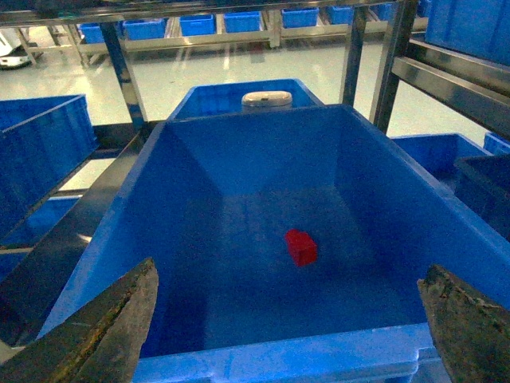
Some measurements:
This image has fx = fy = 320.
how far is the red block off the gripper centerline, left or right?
4.8 centimetres right

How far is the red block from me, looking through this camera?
47.7 centimetres

